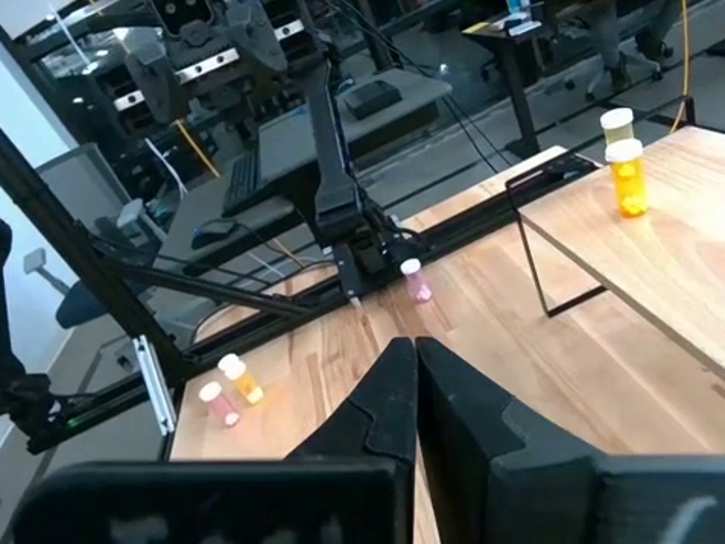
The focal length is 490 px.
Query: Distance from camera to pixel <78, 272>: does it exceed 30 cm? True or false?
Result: true
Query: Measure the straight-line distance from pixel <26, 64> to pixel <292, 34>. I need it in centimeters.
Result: ~357.9 cm
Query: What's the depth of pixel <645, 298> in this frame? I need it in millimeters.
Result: ~337 mm
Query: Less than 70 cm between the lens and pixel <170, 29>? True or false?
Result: true
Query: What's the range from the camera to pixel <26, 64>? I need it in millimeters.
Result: ~3145 mm
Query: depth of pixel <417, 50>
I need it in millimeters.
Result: ~3555 mm
